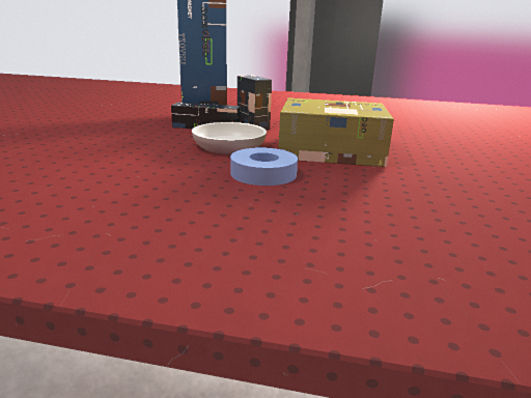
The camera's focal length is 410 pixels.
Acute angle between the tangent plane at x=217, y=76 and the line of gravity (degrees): 0°
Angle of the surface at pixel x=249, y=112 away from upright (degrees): 0°
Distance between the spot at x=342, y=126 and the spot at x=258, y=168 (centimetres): 12.6 cm
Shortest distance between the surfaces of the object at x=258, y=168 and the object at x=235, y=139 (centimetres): 2.8 cm
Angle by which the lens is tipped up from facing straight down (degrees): 67°
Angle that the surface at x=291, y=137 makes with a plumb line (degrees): 0°
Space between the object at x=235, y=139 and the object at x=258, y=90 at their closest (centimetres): 4.2 cm
